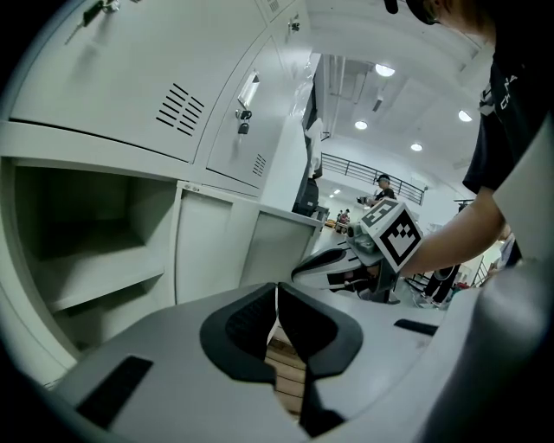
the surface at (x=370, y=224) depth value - 15.5 cm
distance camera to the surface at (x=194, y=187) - 19.7 cm
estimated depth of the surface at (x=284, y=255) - 24.2 cm
